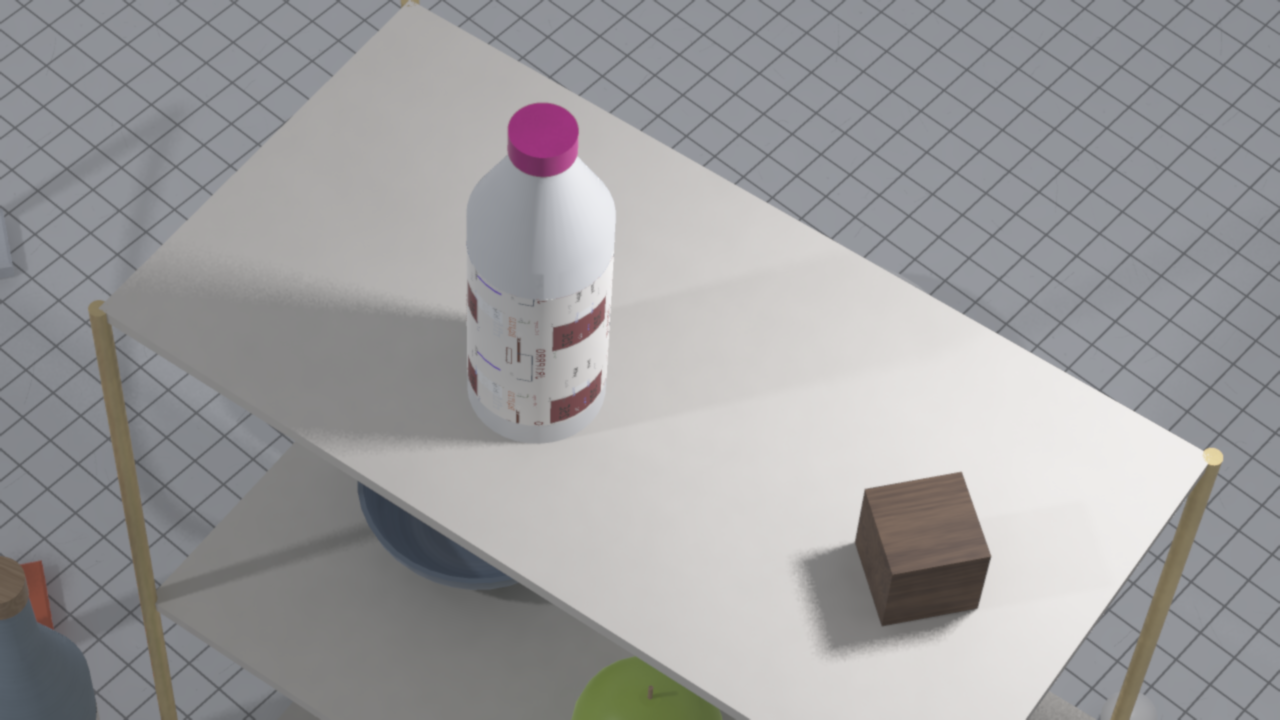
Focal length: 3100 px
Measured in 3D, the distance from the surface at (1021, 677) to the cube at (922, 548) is 0.08 m.
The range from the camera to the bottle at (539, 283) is 1.33 m.
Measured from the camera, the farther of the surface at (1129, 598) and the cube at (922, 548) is the surface at (1129, 598).
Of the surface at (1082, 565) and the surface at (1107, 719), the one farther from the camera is the surface at (1107, 719).
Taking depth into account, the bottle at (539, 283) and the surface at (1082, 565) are 0.29 m apart.
